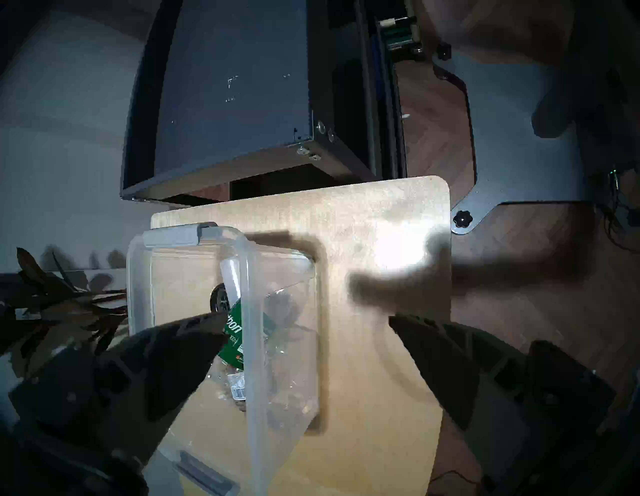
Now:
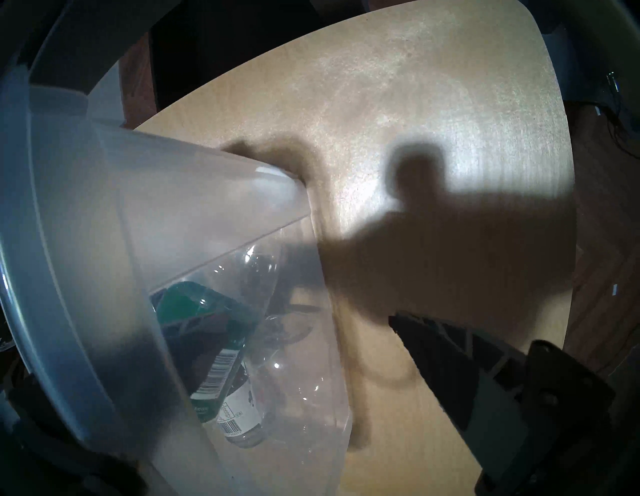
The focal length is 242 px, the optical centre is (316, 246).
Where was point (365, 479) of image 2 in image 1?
[319, 467]
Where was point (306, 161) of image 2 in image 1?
[317, 250]
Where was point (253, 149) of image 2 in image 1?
[292, 237]
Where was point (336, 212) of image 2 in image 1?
[328, 278]
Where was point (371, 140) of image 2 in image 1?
[350, 247]
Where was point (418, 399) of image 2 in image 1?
[358, 399]
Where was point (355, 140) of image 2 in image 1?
[342, 246]
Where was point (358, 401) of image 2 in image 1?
[323, 396]
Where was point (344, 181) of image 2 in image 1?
[334, 264]
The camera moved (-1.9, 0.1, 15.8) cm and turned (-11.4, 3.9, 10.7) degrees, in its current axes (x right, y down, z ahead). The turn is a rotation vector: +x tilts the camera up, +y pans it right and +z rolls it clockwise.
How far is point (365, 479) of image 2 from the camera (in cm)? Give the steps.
Match in image 1: (319, 467)
Lens distortion: too large to triangulate
Estimated depth ≈ 23.5 cm
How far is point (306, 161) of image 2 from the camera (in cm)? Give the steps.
Match in image 1: (317, 250)
Lens distortion: small
Corrected for the turn = (317, 250) rotated by (11.4, -3.9, -10.7) degrees = (297, 203)
Disparity in y = 203 - 161 = 42 px
Pixels from centre = 203 - 246 = -43 px
Depth = (focal length · move down - pixels from centre · move ahead) / disparity = (242 · 0.1 - (-43) · 15.8) / 42 = (24.2 - (-679.4)) / 42 = 703.6 / 42 = 16.8 cm
